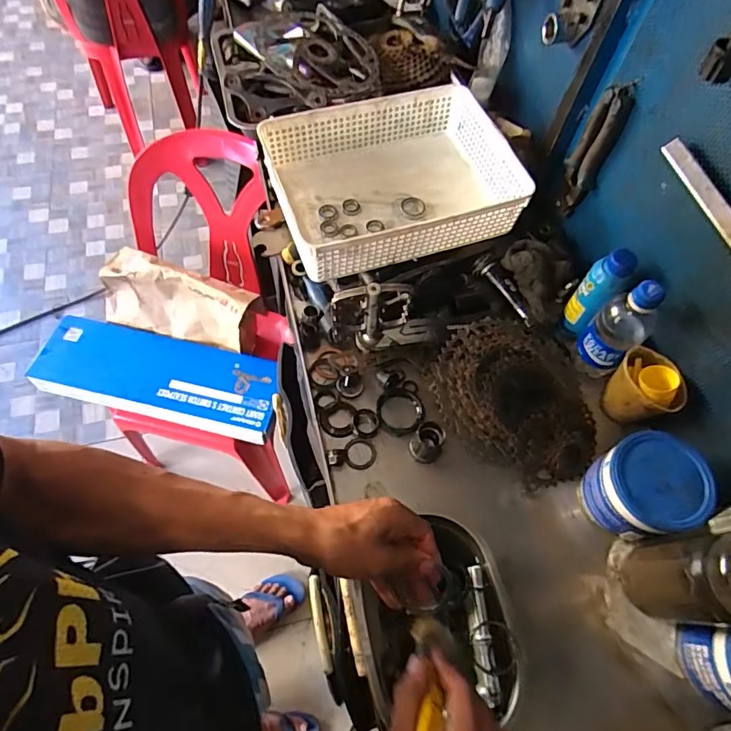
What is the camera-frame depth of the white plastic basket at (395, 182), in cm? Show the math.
Edges: (279, 205), (510, 145)
Real size parallel to the image plane ≈ 34.5 cm
Size in the image = √((510 - 279)² + (205 - 145)²) = 239 px
Focal length ≈ 490 px
Depth = focal length × real size / size in the image = 490 × 34.5 / 239 = 70.7 cm
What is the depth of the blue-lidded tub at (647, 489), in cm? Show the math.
Edges: (578, 486), (716, 485)
Real size parallel to the image plane ≈ 15.5 cm
Size in the image = √((716 - 578)² + (486 - 485)²) = 138 px
Depth = focal length × real size / size in the image = 490 × 15.5 / 138 = 55.0 cm
